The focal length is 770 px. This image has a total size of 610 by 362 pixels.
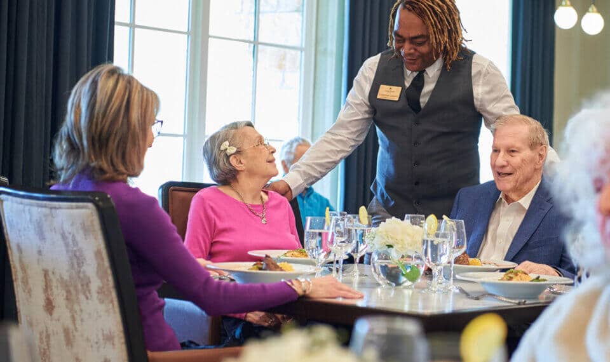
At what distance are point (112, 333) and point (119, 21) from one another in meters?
3.71

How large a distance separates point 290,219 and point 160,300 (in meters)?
1.29

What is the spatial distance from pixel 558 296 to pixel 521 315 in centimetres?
29

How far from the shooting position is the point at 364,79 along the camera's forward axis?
3547mm

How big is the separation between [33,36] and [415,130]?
2.20 meters

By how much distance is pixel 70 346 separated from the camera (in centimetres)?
164

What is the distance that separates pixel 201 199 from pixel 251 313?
57 centimetres

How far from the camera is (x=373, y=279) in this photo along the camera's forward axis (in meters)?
2.32

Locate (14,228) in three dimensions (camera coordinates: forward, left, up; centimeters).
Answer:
(171, 64, -10)

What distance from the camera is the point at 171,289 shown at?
2164mm

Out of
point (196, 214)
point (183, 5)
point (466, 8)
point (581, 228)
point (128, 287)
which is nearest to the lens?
point (581, 228)

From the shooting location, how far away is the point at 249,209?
116 inches

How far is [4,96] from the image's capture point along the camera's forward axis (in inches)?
162

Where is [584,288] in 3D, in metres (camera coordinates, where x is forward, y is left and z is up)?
(1.04, -0.38, -0.14)

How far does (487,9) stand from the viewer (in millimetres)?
6930

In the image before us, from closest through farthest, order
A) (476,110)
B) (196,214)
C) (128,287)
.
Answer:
(128,287)
(196,214)
(476,110)

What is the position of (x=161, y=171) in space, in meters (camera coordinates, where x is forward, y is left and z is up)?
(5.25, 0.98, 0.06)

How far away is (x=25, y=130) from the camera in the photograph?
13.8 ft

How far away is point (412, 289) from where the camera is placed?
6.97 feet

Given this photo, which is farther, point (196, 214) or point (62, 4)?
point (62, 4)

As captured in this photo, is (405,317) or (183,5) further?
(183,5)

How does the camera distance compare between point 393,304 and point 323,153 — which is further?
point 323,153

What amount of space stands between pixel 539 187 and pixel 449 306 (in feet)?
3.89
